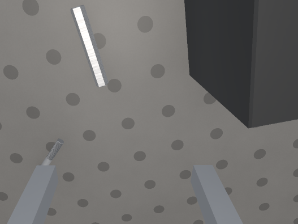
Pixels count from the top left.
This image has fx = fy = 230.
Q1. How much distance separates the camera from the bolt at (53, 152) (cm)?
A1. approximately 15.4 cm

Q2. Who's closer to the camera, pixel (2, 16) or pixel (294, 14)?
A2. pixel (294, 14)

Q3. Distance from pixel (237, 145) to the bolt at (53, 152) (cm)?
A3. approximately 13.3 cm

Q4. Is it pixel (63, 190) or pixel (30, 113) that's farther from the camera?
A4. pixel (63, 190)

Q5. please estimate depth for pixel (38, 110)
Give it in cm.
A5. approximately 14.7 cm

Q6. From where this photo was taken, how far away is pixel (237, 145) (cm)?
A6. approximately 17.9 cm

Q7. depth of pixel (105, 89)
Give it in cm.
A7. approximately 14.7 cm

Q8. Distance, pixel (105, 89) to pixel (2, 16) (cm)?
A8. approximately 7.0 cm

